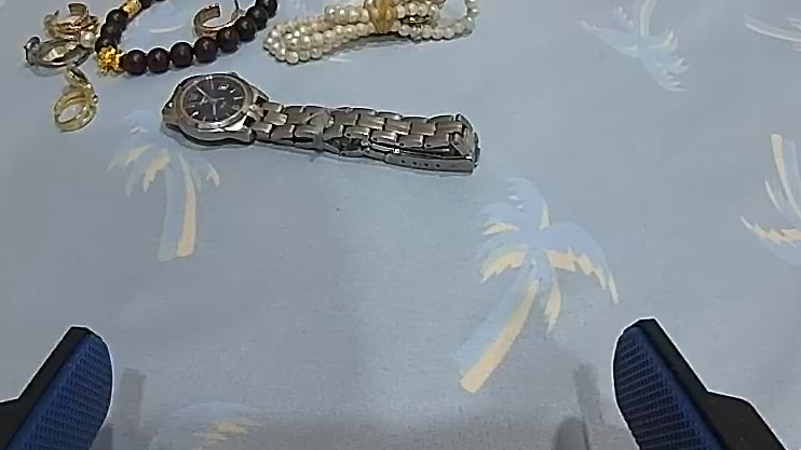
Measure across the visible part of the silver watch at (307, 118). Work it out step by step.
True span ≈ 9.0 cm
Edges: (167, 102), (477, 139)
Span in pixels = √((477 − 167)² + (139 − 102)²) = 312 px
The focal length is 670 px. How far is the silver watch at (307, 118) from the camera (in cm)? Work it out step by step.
Distance = focal length × true span / span in pixels = 670 × 9.0 / 312 = 19.3 cm
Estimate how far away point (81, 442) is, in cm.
9.8
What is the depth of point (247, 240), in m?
0.17
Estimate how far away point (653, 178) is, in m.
0.17
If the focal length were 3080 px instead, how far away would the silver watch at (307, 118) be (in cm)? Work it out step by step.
Distance = focal length × true span / span in pixels = 3080 × 9.0 / 312 = 88.8 cm
